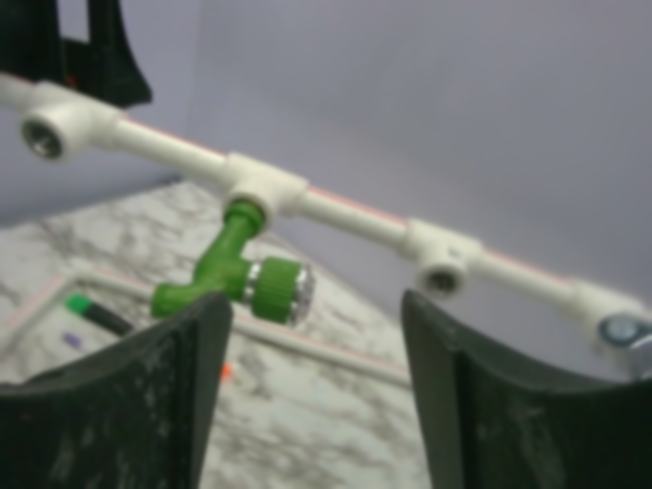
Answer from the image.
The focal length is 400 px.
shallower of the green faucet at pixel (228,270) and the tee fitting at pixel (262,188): the green faucet
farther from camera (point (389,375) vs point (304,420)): point (389,375)
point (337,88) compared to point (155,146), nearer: point (155,146)
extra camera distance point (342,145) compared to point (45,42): 483 mm
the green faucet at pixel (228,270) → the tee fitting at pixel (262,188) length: 77 mm
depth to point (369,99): 716 mm
